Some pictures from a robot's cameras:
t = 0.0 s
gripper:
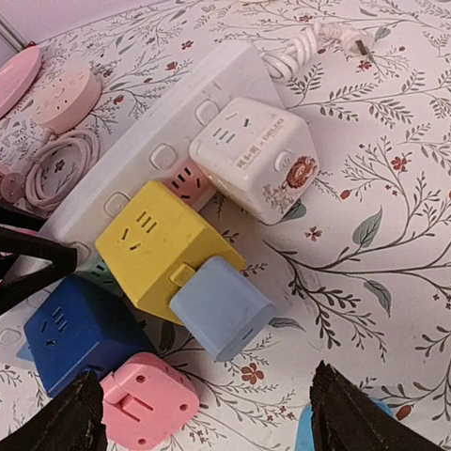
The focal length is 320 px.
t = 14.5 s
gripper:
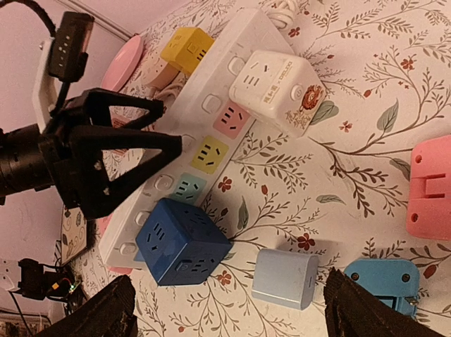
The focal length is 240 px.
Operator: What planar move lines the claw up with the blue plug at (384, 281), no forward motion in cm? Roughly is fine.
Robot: 10 right, 3 down
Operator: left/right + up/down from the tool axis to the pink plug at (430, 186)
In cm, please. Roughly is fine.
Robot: 13 right, 3 up
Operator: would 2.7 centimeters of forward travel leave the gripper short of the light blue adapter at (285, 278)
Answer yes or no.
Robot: yes
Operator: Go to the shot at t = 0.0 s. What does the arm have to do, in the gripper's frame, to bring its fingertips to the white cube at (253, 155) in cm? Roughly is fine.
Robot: 3 right, 5 up, 11 forward
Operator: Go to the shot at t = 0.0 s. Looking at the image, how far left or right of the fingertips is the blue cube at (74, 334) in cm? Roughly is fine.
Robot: 7 left
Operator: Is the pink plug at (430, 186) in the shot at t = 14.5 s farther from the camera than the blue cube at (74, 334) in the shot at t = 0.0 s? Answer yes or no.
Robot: no
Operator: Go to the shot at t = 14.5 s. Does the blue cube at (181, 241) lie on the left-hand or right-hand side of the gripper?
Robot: left
